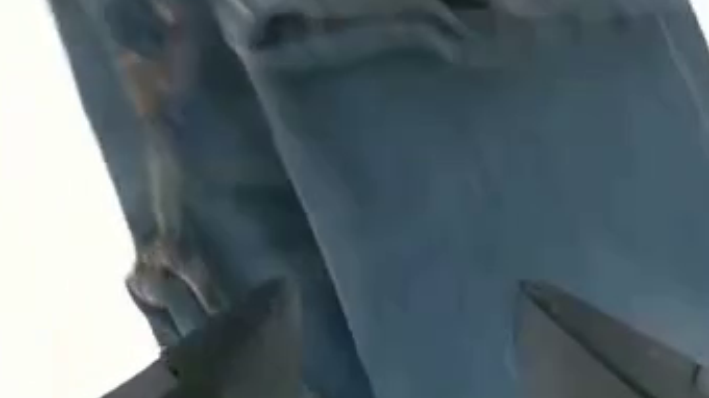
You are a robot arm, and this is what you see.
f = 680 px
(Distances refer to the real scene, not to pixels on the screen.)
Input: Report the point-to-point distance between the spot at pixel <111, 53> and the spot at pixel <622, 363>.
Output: 227 millimeters
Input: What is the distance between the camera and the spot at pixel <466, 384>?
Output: 240 millimeters
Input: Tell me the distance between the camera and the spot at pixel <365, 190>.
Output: 239 millimeters
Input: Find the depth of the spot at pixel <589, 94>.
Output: 266 millimeters
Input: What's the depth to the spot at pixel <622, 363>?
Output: 75 millimeters
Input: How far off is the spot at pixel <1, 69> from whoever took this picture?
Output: 270 millimeters
